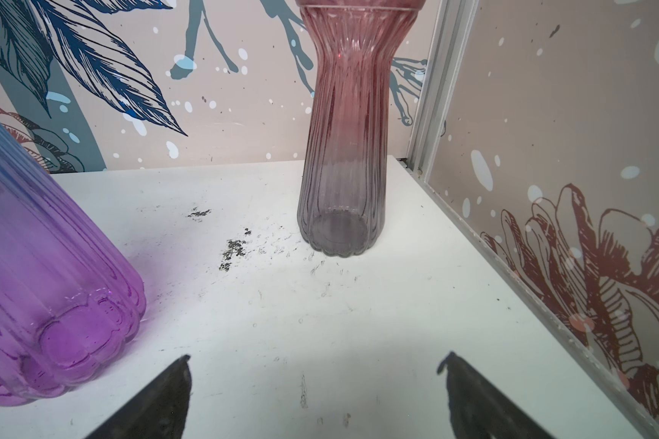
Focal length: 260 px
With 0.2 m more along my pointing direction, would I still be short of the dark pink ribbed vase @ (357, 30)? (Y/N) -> N
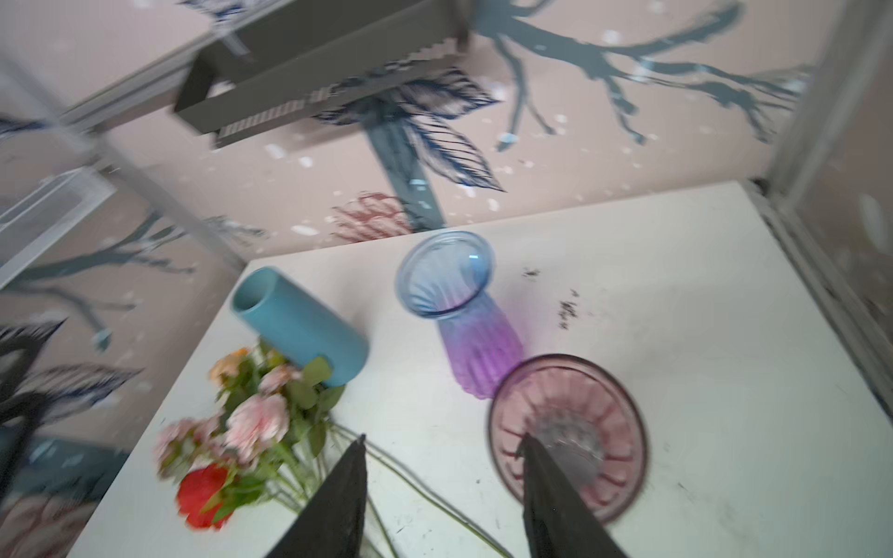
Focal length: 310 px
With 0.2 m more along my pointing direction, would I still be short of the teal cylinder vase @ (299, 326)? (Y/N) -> Y
